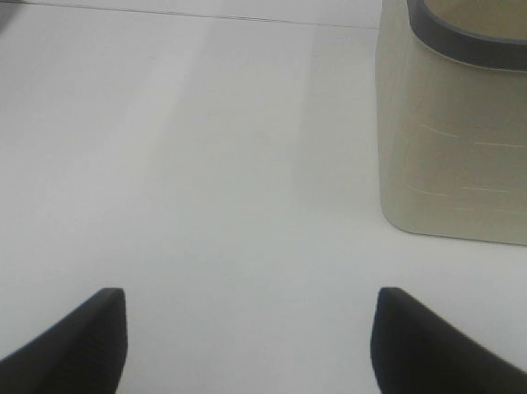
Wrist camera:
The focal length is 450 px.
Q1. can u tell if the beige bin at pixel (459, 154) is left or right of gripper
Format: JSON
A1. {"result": "right"}

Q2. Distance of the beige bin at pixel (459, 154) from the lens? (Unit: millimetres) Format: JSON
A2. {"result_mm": 340}

